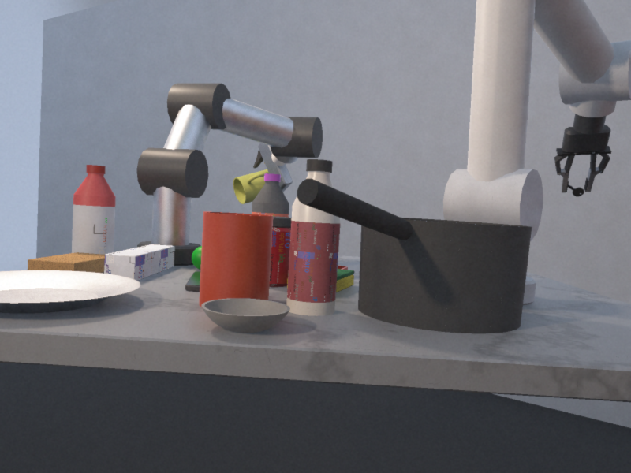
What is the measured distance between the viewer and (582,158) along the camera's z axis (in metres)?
2.412

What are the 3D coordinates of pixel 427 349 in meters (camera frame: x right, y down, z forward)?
(0.101, 0.103, 0.470)

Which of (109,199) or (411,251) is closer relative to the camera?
(411,251)

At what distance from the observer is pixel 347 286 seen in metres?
0.796

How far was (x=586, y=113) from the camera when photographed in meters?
0.996

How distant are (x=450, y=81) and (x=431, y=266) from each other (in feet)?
8.015

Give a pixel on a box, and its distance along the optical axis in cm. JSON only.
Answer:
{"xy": [140, 261], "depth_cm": 75.1}

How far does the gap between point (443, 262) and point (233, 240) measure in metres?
0.228

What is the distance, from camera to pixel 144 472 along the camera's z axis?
1696 mm

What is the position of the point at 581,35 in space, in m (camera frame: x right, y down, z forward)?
(0.438, -0.330, 0.852)

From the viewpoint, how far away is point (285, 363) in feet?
1.475

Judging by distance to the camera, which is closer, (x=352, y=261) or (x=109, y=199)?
(x=109, y=199)

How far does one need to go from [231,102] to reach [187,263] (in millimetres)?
349

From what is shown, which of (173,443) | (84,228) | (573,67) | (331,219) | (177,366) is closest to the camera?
(177,366)

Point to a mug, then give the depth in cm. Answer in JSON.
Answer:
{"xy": [235, 256], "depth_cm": 57.3}

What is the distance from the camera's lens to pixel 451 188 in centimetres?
77.8

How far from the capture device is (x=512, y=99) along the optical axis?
73.3 cm

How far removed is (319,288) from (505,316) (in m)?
0.203

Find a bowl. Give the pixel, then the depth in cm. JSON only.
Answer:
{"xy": [245, 309], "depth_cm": 54.2}

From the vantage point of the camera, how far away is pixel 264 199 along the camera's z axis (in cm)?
93.2
